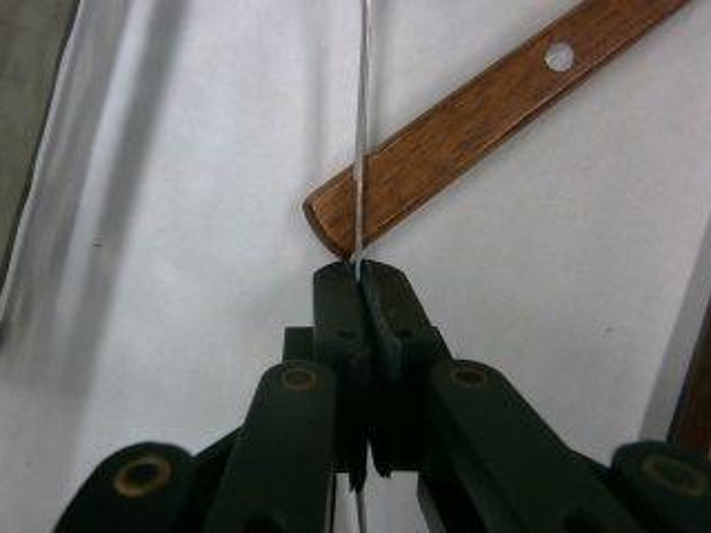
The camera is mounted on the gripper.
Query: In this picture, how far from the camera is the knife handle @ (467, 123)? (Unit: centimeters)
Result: 10.3cm
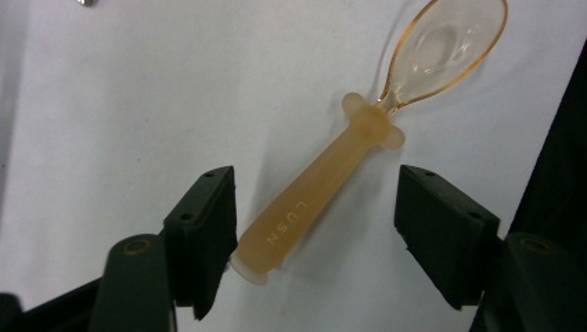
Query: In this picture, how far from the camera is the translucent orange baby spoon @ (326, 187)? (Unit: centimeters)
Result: 11.5cm
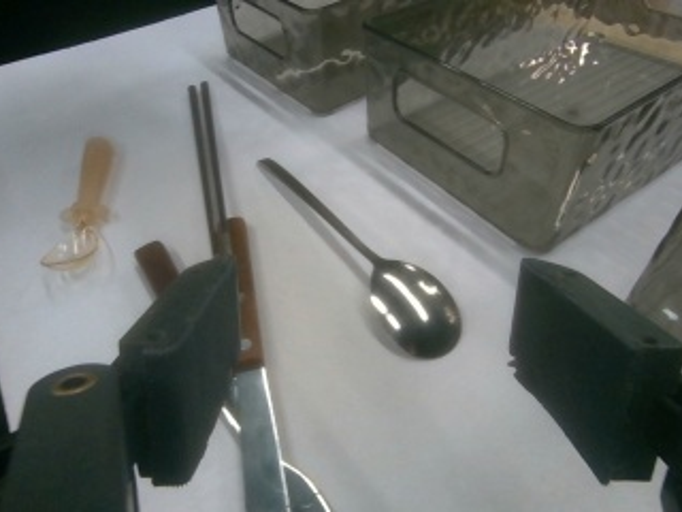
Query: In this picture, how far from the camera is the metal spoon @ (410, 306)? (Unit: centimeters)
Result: 21.5cm
